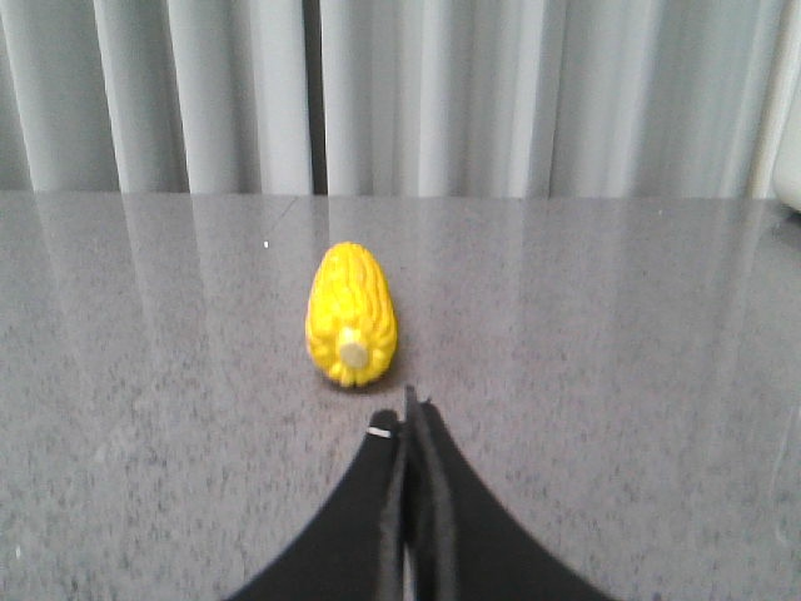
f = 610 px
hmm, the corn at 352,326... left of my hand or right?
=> left
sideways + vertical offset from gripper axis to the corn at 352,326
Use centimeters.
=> left 3 cm / down 6 cm
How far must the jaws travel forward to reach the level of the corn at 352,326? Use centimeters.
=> 19 cm
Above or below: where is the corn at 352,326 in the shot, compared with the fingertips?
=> above
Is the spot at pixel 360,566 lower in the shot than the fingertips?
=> yes
